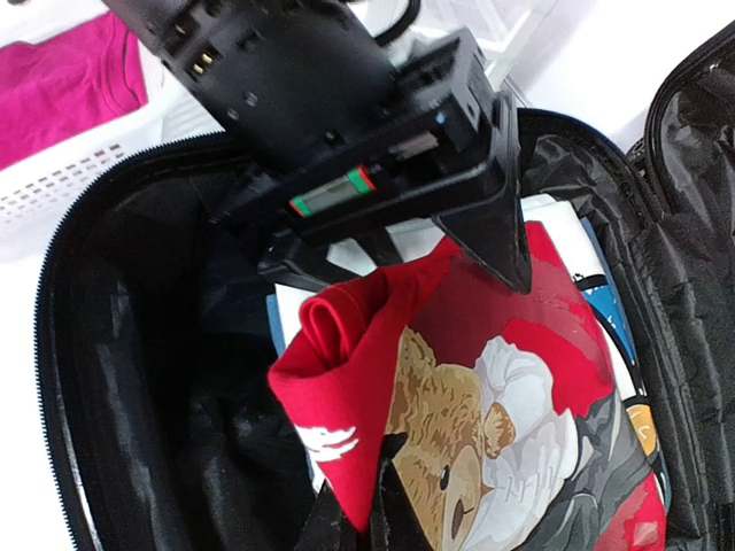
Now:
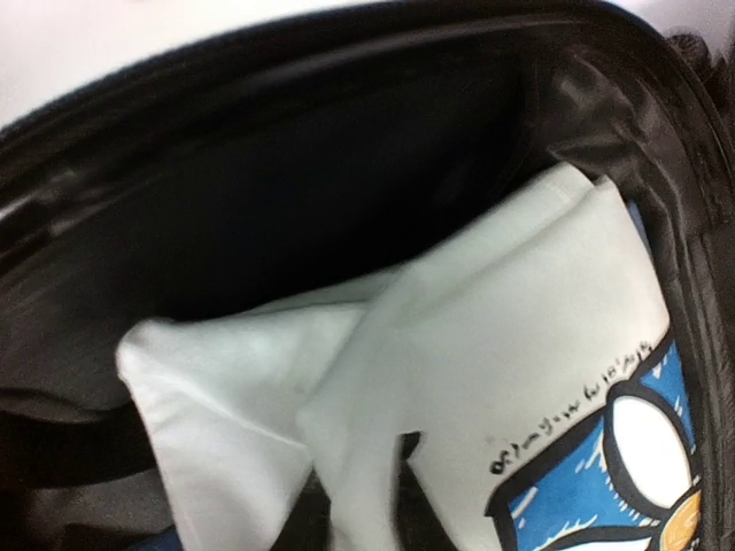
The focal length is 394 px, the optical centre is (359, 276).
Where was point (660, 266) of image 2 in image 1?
[607, 255]
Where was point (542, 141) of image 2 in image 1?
[531, 182]
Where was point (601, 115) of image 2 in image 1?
[565, 171]
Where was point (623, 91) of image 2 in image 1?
[575, 155]
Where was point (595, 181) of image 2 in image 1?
[558, 200]
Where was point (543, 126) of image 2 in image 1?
[531, 174]
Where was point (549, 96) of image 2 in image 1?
[530, 157]
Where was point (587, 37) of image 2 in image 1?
[545, 127]
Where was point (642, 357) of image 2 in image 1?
[581, 281]
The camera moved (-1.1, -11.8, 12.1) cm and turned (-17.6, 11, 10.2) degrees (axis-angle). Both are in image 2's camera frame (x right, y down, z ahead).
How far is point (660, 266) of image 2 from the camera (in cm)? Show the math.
Same point in image 1: (607, 255)
Lens distortion: too large to triangulate
Depth by eye: about 13.9 cm
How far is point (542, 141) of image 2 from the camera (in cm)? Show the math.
Same point in image 1: (531, 182)
Lens distortion: too large to triangulate
Depth by eye: about 12.8 cm
